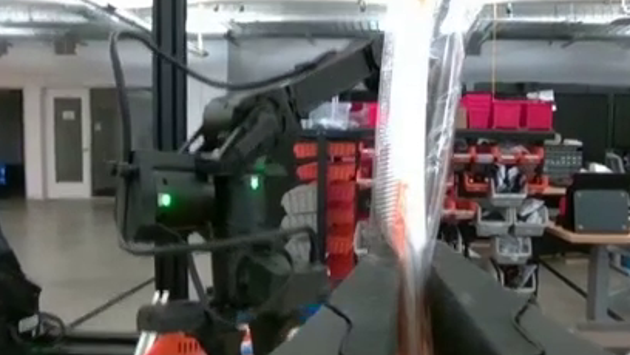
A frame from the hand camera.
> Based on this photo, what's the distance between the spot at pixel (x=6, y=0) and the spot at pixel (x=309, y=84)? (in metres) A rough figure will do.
5.39 metres
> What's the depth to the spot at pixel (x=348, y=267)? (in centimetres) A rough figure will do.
257 centimetres
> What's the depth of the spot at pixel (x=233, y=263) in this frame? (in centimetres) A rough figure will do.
43 centimetres
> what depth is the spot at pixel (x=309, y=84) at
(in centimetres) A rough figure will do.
50 centimetres
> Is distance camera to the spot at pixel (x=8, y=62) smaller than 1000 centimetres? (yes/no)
Yes
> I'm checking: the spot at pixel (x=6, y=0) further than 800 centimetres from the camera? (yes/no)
No
